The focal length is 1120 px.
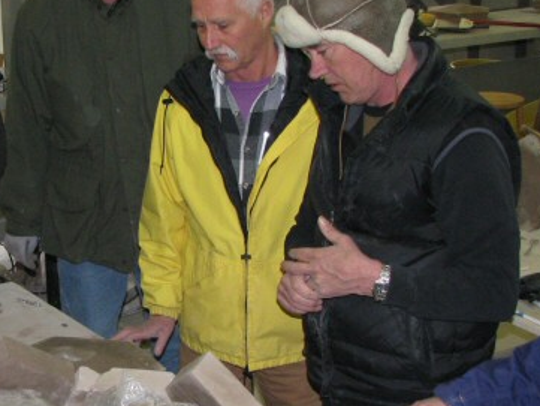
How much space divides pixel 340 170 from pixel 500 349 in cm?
135

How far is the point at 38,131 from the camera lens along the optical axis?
339cm

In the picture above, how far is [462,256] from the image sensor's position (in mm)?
2230

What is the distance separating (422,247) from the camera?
2.30 metres

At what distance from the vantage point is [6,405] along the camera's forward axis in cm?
222

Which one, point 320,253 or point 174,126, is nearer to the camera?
point 320,253

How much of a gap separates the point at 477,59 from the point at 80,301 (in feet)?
15.8

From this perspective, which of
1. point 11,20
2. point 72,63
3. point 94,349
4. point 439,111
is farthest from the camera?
point 11,20

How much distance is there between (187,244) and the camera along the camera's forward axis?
2.82m

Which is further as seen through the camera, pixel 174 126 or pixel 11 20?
pixel 11 20

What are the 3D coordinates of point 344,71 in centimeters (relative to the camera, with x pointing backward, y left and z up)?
(-230, -15, 27)

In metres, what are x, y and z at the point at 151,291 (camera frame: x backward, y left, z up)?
(-2.83, 0.30, -0.22)

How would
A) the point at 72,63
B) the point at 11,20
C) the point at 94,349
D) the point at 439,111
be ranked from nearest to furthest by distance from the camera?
the point at 439,111
the point at 94,349
the point at 72,63
the point at 11,20

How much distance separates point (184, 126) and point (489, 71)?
497 centimetres

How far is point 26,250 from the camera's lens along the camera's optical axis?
137 inches

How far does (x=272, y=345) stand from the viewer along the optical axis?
269 cm

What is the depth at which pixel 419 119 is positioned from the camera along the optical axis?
225 cm

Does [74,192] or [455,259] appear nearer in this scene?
[455,259]

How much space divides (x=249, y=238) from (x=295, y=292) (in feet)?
1.02

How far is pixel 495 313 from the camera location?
88.8 inches

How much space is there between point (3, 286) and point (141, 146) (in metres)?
0.59

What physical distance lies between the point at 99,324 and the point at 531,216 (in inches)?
59.0

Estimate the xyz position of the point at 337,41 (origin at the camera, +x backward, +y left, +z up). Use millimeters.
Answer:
(-2263, -132, 321)
